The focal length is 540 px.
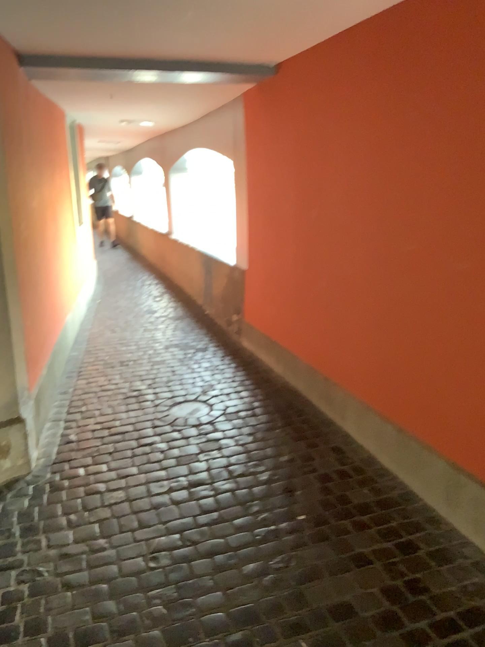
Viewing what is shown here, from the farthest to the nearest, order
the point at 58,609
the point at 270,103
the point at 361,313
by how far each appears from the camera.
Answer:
the point at 270,103 > the point at 361,313 > the point at 58,609

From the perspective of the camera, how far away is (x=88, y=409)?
333 cm

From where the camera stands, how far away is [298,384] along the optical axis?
3.58 m

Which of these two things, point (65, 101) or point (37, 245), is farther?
point (65, 101)

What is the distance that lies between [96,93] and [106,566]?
3.34 m

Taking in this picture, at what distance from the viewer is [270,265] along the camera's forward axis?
3975 mm

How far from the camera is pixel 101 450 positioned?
2855 millimetres

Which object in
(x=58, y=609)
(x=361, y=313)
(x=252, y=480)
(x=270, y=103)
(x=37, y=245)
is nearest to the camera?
(x=58, y=609)

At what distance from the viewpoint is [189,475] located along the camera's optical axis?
2621 millimetres

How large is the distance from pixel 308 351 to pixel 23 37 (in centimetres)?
234

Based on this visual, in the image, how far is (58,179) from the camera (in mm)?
4340

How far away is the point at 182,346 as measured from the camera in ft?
14.8

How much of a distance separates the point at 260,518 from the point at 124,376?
6.06ft

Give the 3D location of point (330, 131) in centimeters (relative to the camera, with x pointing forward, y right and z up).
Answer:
(290, 47, 102)

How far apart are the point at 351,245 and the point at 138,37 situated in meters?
1.48

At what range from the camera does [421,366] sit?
2379 mm

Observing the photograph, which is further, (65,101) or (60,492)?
(65,101)

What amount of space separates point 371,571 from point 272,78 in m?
2.96

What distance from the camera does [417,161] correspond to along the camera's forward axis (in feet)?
7.46

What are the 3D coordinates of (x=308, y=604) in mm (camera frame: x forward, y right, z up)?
(1855, 221, -966)

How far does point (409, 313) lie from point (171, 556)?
1428 millimetres

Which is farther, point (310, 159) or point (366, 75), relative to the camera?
point (310, 159)

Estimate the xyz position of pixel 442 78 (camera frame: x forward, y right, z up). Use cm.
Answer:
(209, 76, 94)
